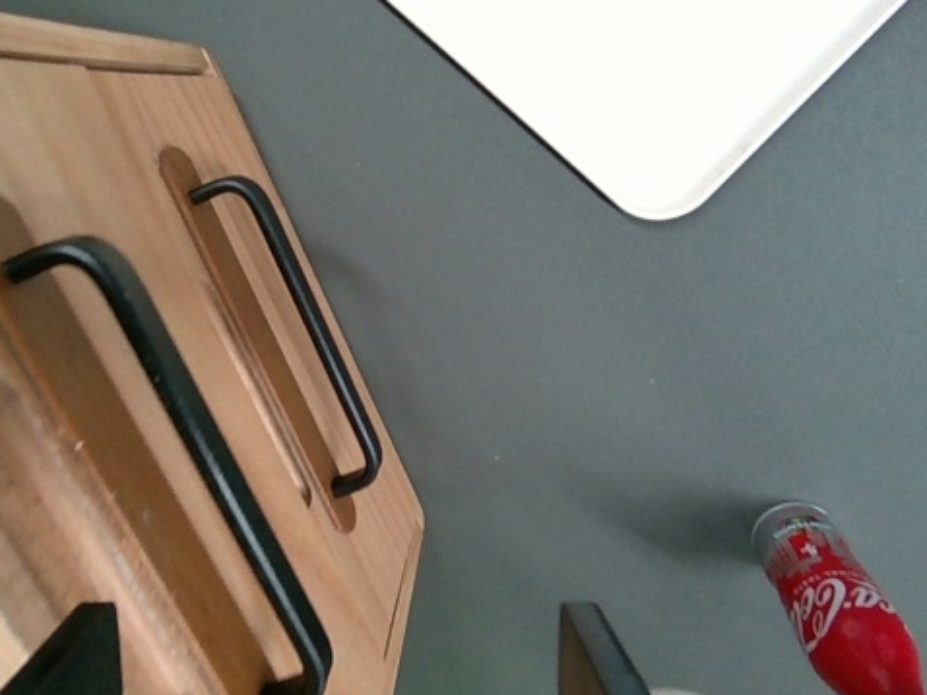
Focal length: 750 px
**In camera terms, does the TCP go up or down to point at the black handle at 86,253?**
Up.

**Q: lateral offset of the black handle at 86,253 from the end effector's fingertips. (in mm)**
Left 69 mm.

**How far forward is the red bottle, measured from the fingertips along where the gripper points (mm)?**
212 mm.

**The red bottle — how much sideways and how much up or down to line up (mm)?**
Right 255 mm, then down 119 mm.

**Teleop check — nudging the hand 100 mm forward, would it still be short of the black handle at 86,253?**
No.

